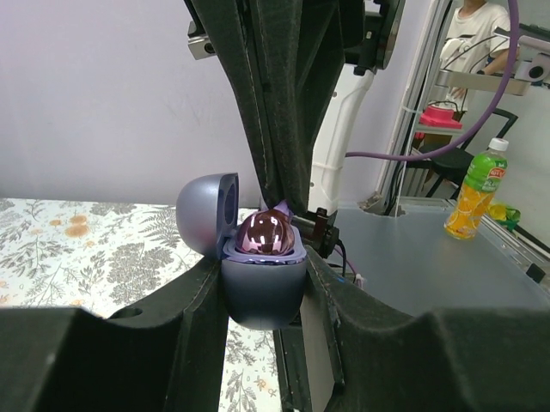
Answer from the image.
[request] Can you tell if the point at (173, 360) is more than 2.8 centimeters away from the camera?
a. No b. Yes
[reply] b.
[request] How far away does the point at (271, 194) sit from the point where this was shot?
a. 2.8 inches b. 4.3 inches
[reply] b.
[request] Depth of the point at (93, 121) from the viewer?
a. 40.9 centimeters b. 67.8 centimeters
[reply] b.
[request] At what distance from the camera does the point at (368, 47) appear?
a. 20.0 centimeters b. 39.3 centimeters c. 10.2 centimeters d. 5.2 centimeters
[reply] b.
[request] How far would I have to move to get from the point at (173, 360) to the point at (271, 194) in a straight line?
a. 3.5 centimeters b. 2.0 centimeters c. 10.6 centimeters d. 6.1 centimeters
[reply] d.
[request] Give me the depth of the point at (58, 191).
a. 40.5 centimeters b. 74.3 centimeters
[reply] b.
